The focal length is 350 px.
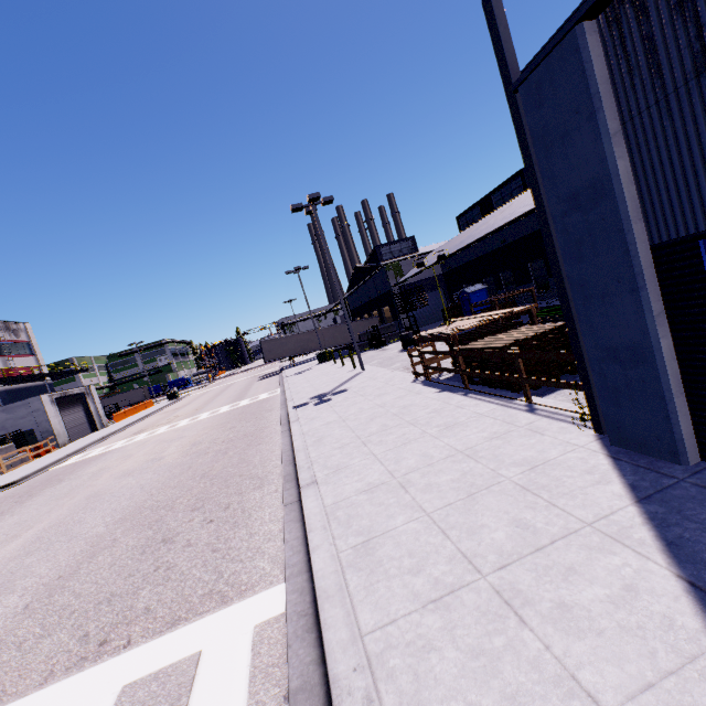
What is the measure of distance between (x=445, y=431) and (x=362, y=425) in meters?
2.84

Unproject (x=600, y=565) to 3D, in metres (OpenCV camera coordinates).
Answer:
(2.18, 1.87, 3.11)

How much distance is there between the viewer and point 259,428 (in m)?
14.6

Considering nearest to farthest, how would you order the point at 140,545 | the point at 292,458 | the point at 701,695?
1. the point at 701,695
2. the point at 140,545
3. the point at 292,458

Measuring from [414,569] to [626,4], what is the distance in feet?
19.7

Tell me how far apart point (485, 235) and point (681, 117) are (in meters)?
18.6

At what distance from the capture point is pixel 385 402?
1137 centimetres

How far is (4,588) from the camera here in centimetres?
699

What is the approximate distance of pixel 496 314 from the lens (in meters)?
10.9

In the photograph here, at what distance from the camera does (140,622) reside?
15.4 ft

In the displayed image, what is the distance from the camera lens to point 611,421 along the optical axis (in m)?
4.80

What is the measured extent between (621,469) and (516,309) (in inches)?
301

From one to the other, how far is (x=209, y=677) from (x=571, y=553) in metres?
3.76

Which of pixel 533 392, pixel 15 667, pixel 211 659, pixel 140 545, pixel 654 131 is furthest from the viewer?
pixel 533 392

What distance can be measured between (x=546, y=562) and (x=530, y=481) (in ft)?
4.83

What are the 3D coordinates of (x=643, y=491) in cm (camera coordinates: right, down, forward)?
(317, 151, 385)

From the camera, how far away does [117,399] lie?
2766 inches

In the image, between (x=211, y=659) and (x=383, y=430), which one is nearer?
(x=211, y=659)

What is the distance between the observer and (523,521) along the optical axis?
3963 mm

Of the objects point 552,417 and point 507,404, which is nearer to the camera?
point 552,417

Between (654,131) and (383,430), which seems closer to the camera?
(654,131)

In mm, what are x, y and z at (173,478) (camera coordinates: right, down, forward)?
(-5669, 3960, 11164)

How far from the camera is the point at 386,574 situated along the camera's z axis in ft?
12.5
